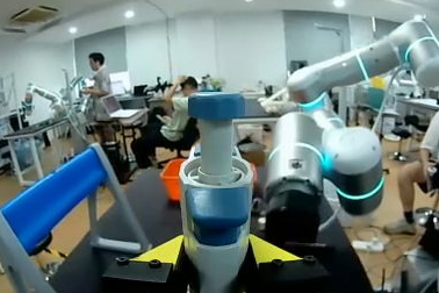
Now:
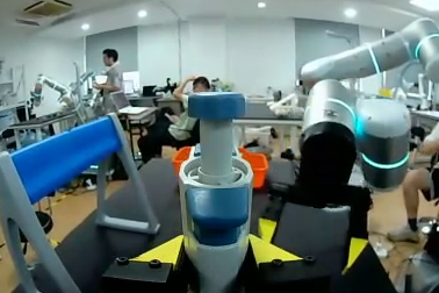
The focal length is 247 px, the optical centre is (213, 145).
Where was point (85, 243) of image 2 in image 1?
[81, 265]
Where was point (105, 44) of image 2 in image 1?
[93, 46]
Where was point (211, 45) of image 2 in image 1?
[200, 42]
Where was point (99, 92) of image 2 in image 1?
[89, 97]
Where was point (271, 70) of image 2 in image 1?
[261, 63]
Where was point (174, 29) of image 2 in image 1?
[162, 27]
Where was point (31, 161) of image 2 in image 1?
[21, 209]
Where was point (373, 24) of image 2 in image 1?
[363, 14]
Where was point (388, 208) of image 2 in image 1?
[384, 200]
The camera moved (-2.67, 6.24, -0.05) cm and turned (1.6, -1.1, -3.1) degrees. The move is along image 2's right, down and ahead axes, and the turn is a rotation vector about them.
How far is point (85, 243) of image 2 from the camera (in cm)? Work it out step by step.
Same point in image 1: (81, 265)
Lens distortion: too large to triangulate
Depth ~ 47.1 cm
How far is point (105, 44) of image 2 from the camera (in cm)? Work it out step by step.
Same point in image 1: (93, 46)
Lens distortion: too large to triangulate
Depth ~ 556.5 cm
